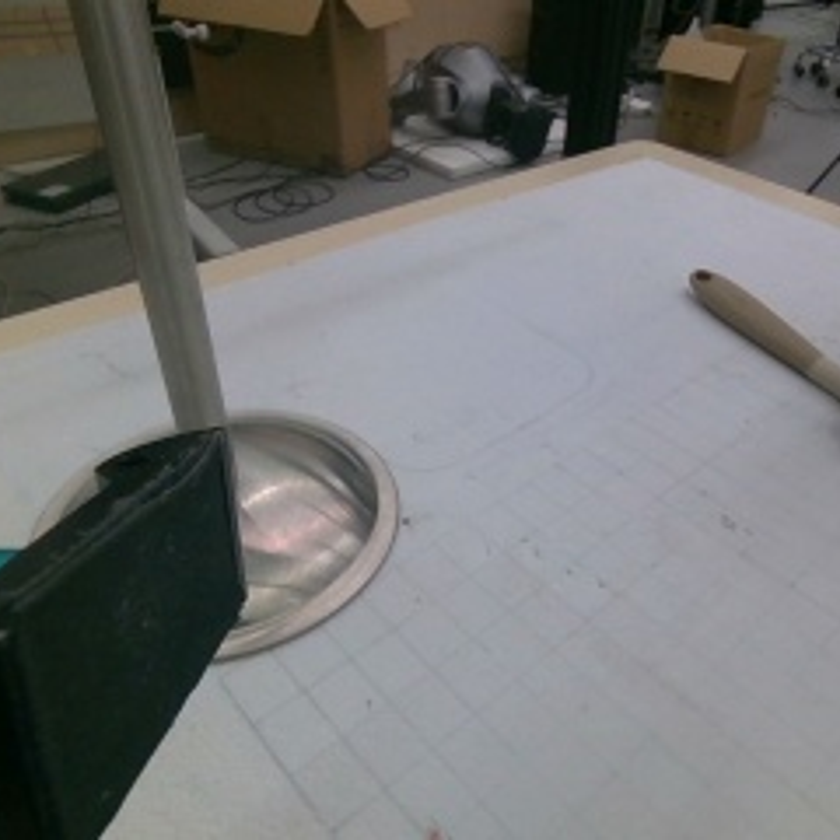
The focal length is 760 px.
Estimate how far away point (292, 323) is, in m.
0.463
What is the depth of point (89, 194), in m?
2.010
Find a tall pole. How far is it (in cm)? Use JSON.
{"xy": [113, 40], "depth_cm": 21.3}
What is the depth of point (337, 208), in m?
2.104
